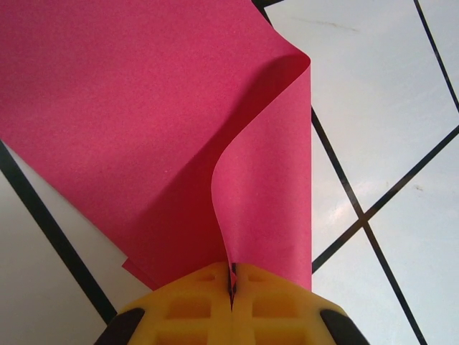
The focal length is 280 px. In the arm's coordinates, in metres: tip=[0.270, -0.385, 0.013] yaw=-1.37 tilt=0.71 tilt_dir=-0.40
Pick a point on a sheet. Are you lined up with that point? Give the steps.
Sheet: pixel (143, 129)
Where the gripper would land if lowered vertically: (227, 275)
Offset right in the picture ≈ -0.029 m
Offset up in the picture ≈ 0.047 m
Picture right, in the arm's axes = (cos(yaw), sin(yaw)) = (cos(-1.37), sin(-1.37)) = (0.199, -0.980)
Picture up, in the arm's axes = (-sin(yaw), cos(yaw)) = (0.980, 0.199)
Move = offset right × picture right + offset up × picture up = -0.029 × (0.199, -0.980) + 0.047 × (0.980, 0.199) = (0.040, 0.038) m
Goal = tip + move = (0.270, -0.385) + (0.040, 0.038) = (0.310, -0.347) m
Length of the move = √(0.040² + 0.038²) = 0.055 m
Lined up (within 0.02 m)? 0.055 ≥ 0.02, so no
